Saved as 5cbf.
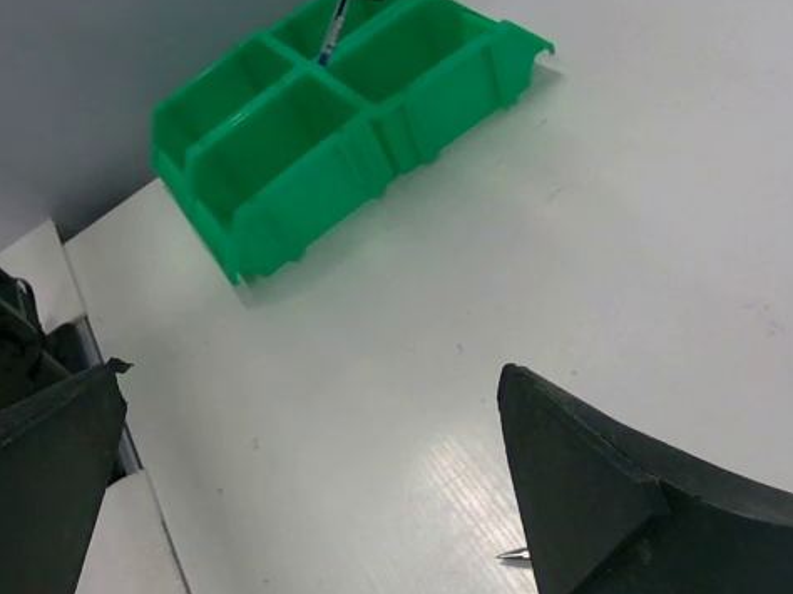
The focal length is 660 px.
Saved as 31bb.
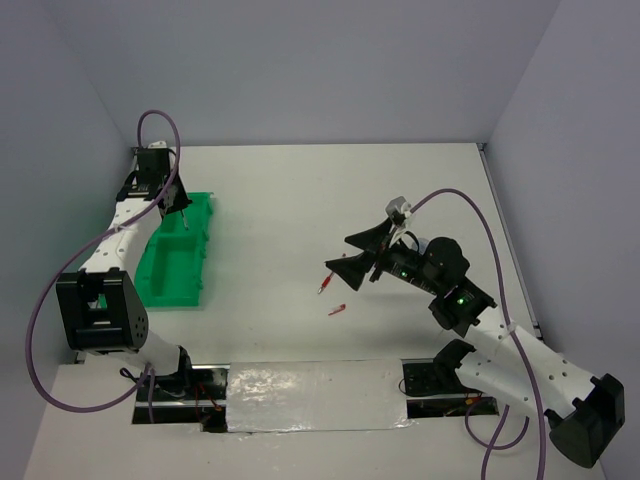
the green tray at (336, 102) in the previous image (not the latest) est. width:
13.1 in
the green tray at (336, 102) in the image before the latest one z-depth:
22.4 in
